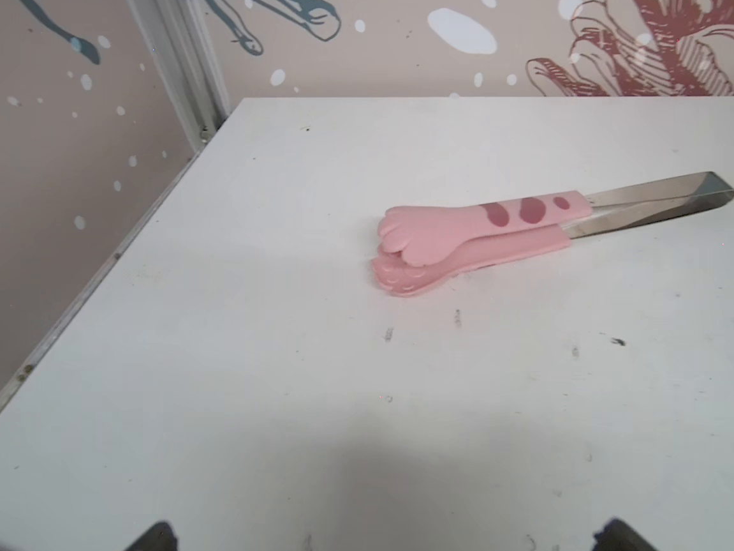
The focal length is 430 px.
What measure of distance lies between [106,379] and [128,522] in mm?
82

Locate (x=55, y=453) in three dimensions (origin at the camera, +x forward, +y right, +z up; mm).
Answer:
(218, -155, -83)

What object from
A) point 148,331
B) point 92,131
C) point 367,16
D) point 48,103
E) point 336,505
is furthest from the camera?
point 367,16

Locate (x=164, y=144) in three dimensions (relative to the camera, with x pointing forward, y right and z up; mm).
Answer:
(452, -203, 123)

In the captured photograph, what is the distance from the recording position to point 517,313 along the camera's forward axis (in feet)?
0.783

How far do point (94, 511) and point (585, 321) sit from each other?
25.6 cm

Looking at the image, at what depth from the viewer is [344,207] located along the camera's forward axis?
32.1cm

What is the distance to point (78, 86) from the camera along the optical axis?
35.9 cm

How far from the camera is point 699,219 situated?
270mm

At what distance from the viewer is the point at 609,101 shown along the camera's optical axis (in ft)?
1.243

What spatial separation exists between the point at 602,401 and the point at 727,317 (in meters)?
0.090

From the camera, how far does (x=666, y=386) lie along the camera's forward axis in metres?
0.199

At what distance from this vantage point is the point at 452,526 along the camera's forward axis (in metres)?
0.172

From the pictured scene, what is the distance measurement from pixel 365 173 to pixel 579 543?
268mm

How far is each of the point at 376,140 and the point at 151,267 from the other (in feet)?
0.667

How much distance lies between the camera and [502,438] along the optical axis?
19.3cm

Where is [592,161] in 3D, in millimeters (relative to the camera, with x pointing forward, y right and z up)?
(323, 172, 80)

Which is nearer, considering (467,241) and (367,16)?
(467,241)

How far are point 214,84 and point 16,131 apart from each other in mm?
198

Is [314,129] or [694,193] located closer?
[694,193]

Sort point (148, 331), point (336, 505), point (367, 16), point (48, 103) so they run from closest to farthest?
point (336, 505) < point (148, 331) < point (48, 103) < point (367, 16)

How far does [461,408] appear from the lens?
0.206 meters

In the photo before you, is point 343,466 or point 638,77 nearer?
point 343,466
